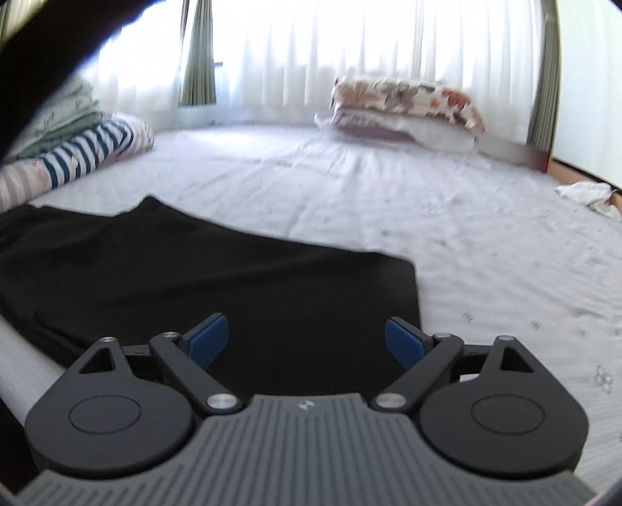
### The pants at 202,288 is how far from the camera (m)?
0.248 meters

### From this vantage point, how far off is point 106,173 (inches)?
27.1 inches

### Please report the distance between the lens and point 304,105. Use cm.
162.8 centimeters

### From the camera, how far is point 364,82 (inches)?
44.6 inches

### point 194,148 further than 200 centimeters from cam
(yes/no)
No

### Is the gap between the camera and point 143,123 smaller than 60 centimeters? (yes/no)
No

